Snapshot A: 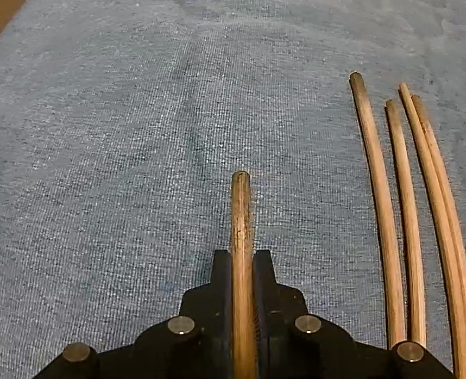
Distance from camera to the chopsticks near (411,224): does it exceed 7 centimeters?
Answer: Yes.
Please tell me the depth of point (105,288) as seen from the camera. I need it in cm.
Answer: It's 12.0 centimeters away.
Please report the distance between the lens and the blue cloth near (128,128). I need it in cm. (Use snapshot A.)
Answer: About 15.1 centimeters.
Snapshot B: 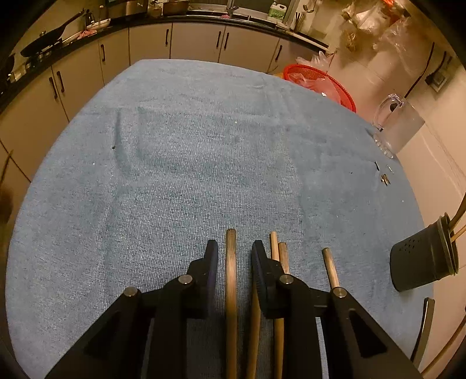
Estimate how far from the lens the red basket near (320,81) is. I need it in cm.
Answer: 43.2 centimeters.
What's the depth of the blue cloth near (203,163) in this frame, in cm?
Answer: It's 16.3 centimeters away.
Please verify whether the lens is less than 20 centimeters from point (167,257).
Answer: Yes.
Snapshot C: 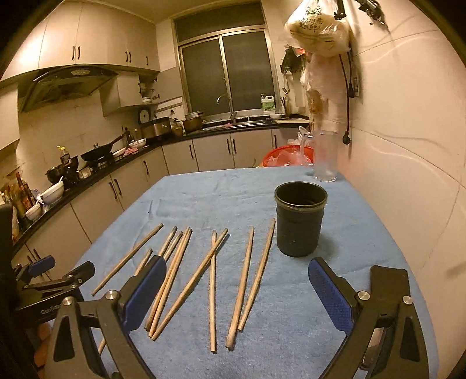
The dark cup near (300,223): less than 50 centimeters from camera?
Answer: Yes.
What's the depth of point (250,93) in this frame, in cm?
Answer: 181.1 centimeters, roughly.
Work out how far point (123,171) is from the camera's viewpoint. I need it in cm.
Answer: Estimated at 115.2 centimeters.
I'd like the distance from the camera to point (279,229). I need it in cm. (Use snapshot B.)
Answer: I'd say 14.8 centimeters.
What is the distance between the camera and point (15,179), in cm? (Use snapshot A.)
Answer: Close to 13.3 centimeters.
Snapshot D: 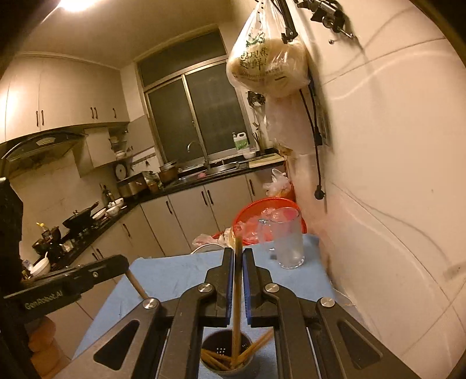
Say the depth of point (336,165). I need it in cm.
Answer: Around 44.2 centimeters.
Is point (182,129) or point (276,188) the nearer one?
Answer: The nearer one is point (276,188).
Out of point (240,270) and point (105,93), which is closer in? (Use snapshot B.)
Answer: Pretty sure it's point (240,270).
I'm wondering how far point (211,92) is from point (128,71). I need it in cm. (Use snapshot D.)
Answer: I'd say 123.4 centimeters.
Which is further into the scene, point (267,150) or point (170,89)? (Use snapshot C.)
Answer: I'd go with point (170,89).
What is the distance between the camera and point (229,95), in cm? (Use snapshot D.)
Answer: Maybe 176.0 centimeters.
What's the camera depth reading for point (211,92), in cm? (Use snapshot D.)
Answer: Approximately 174.8 centimeters.
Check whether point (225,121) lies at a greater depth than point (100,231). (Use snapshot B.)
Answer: Yes.
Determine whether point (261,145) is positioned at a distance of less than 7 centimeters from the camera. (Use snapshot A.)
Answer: No.
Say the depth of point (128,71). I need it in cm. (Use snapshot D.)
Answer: I'd estimate 152.6 centimeters.
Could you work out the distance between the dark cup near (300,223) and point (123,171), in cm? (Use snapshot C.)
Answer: About 134.2 centimeters.
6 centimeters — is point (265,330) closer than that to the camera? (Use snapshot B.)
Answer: No.
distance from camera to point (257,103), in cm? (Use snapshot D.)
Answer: Its depth is about 162.7 centimeters.
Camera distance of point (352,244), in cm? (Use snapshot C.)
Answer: Looks like 27.0 centimeters.
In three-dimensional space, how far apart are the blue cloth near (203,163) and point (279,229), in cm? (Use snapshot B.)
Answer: Around 9.0 centimeters, point to point.
